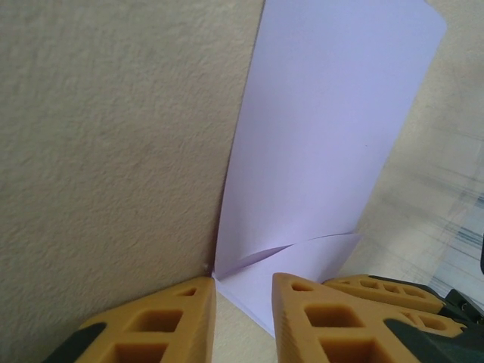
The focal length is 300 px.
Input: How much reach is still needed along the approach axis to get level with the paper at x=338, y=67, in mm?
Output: 30 millimetres in the pointing direction.
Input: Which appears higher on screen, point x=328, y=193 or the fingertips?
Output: Point x=328, y=193 is higher in the 2D image.
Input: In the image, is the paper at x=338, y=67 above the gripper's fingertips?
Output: Yes.
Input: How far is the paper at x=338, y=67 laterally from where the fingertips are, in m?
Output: That's 0.031 metres to the right.
